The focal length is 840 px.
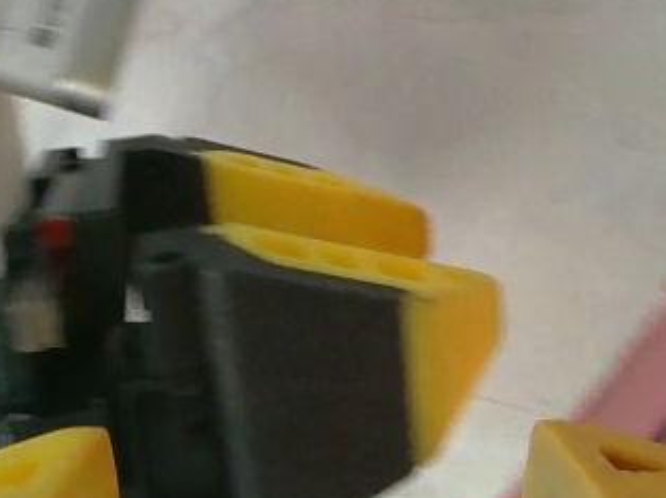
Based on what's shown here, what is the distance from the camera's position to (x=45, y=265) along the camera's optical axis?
6.08 inches

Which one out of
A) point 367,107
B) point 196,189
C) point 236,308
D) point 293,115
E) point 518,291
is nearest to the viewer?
point 236,308

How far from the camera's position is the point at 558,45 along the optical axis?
26.4 centimetres

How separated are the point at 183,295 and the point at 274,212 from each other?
7.2cm

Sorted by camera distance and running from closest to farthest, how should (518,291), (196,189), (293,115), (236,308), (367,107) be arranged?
(236,308) < (196,189) < (518,291) < (367,107) < (293,115)

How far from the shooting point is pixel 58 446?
87 millimetres

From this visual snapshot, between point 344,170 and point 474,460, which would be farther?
point 344,170

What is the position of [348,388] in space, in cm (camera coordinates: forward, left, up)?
(15.1, -0.3, -2.4)

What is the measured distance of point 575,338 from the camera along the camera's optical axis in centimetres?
25.5

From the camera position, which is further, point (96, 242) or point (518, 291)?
point (518, 291)

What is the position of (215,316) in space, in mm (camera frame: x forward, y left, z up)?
(144, 20, -11)

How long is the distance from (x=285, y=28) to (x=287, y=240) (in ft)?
0.689

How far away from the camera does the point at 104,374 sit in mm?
156

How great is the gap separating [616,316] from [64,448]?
0.636ft

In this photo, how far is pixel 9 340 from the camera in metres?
0.142

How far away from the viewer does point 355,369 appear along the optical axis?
151 mm

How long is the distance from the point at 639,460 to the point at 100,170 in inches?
5.46

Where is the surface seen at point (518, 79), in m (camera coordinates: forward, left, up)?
(0.273, -0.061, 0.056)

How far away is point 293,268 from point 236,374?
0.021 metres

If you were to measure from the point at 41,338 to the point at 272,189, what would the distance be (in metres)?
0.083

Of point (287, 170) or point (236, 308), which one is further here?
point (287, 170)

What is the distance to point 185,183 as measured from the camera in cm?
20.7

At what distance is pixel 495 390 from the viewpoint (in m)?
0.272
